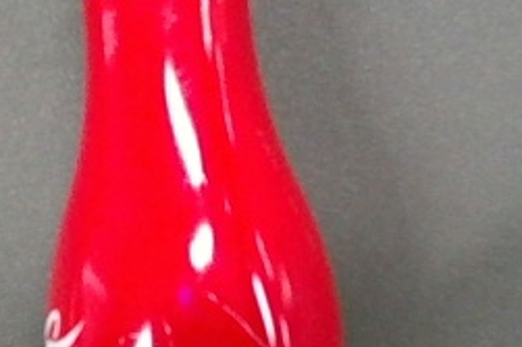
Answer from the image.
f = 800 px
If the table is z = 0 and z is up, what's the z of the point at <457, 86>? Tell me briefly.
It's 0 centimetres up.
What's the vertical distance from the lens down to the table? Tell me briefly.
It's 16 centimetres up.
